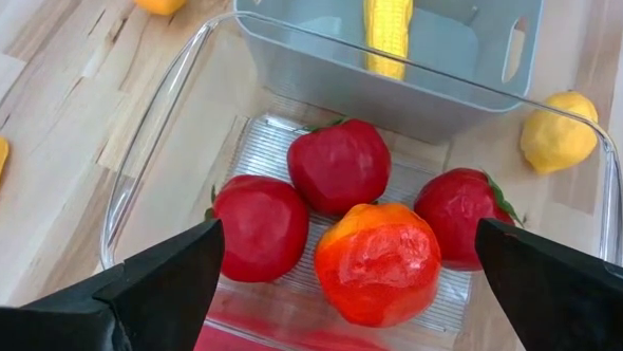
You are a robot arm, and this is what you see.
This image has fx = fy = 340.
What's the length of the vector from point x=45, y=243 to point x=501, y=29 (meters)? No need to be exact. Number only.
0.39
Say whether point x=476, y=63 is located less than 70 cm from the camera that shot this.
yes
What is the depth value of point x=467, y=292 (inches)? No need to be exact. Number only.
10
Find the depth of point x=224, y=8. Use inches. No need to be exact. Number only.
12
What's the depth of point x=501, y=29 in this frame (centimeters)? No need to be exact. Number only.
27
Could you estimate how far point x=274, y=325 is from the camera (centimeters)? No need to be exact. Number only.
24
